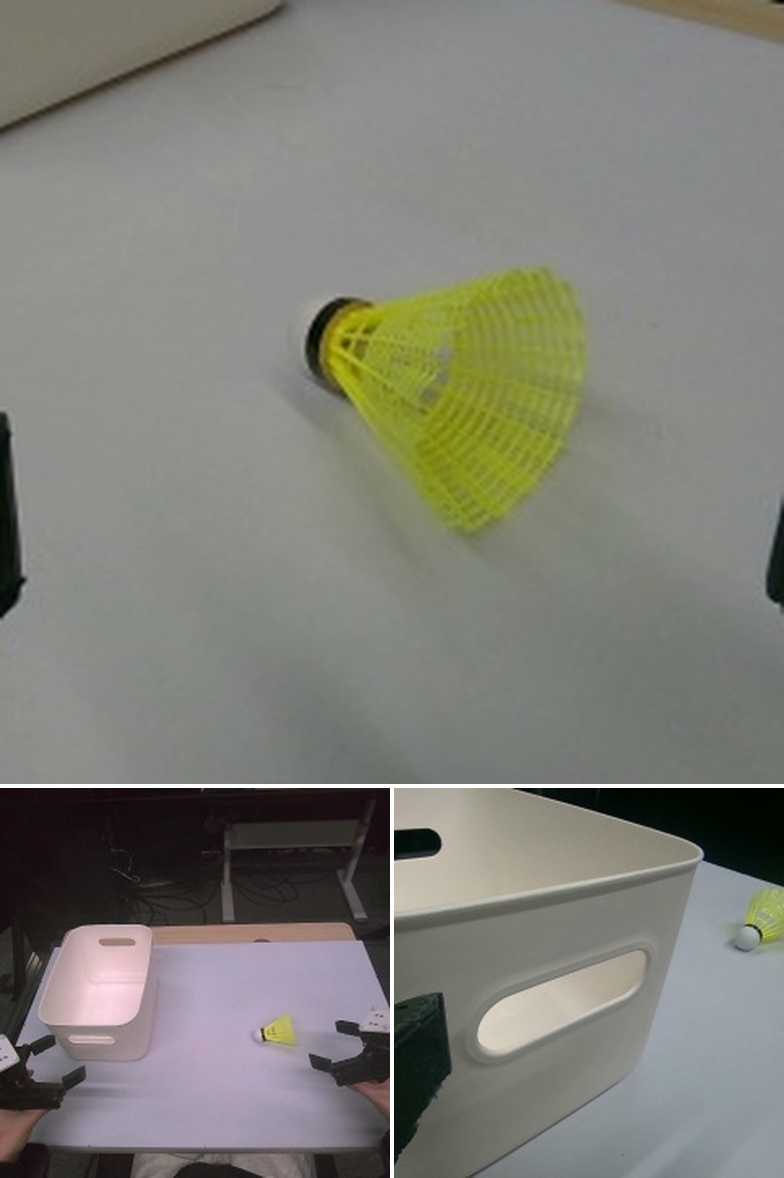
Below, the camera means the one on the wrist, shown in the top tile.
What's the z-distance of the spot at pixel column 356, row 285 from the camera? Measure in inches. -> 10.3 inches
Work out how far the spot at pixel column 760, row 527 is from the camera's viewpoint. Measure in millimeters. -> 192 millimeters
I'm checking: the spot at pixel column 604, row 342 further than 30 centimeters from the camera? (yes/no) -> no
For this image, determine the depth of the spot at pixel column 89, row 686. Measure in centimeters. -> 17.0 centimeters
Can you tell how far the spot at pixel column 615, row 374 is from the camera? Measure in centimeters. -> 22.8 centimeters
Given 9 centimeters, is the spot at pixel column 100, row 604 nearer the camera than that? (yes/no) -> no
